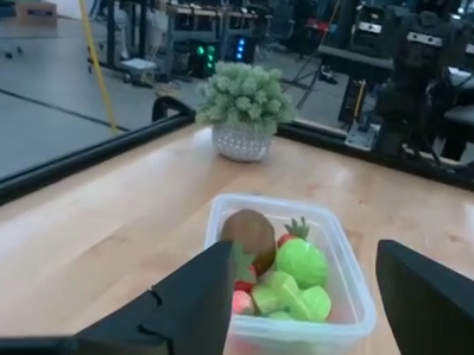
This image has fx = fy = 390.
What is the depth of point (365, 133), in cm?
79.0
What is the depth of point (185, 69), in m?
3.962
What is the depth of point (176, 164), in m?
0.545
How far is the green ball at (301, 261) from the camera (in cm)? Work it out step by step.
Physical size ≈ 4.6 cm
Edges: (282, 246), (326, 281)
Size in the image = √((326 − 282)² + (281 − 246)²) = 56 px
Depth = focal length × physical size / size in the image = 390 × 4.6 / 56 = 32.0 cm
